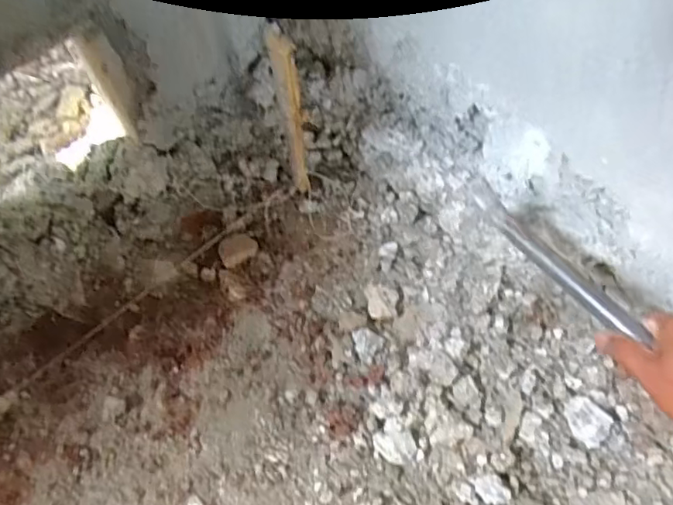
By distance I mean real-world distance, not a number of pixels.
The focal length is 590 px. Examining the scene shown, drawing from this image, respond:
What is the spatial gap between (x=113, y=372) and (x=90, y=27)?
36.5 cm

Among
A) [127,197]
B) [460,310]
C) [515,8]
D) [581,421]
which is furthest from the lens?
[127,197]

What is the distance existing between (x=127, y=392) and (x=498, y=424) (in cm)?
39.1

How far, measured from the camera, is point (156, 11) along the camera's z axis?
635 mm

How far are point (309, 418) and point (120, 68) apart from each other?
1.427ft

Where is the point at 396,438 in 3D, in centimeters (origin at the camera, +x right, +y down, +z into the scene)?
(6.0, 18.6, 58.8)

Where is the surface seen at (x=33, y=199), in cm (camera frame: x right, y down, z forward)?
(-37.3, -6.5, 72.4)

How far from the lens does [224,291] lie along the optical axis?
27.54 inches

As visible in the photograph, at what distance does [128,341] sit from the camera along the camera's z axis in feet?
2.193

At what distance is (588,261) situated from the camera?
2.064 feet

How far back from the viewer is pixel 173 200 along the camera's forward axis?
2.458 feet

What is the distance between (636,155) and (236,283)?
44.2cm

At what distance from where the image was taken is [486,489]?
21.91 inches

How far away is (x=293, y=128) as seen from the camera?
0.655 metres

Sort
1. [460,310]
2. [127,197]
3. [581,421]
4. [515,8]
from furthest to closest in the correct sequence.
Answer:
[127,197], [460,310], [581,421], [515,8]

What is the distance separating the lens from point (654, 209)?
0.521m

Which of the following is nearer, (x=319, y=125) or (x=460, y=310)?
(x=460, y=310)

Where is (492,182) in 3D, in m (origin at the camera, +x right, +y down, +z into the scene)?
(0.174, -0.078, 0.653)

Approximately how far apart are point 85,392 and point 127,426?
6.8 cm

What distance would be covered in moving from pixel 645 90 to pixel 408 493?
1.351ft

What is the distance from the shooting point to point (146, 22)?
0.631 metres

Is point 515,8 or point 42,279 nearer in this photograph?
point 515,8
